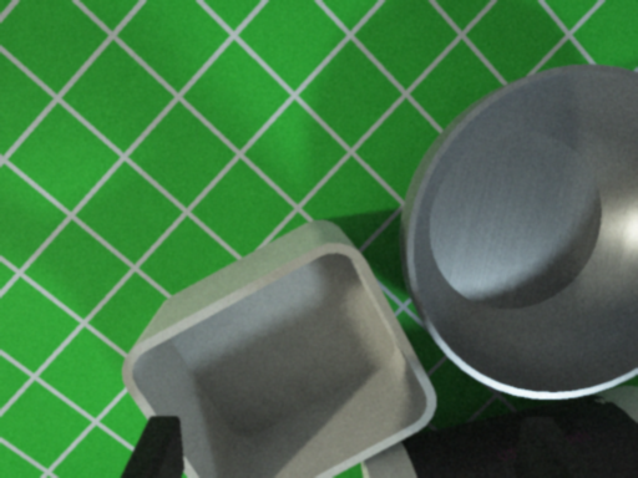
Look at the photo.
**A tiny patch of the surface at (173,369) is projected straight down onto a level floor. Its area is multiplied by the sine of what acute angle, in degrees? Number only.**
0

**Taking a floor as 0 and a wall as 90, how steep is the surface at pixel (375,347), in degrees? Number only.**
0

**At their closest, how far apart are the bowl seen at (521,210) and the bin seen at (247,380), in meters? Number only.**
0.007

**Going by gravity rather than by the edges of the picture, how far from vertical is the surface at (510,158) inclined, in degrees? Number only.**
90

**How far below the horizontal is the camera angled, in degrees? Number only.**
78

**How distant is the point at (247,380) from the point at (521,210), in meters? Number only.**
0.124

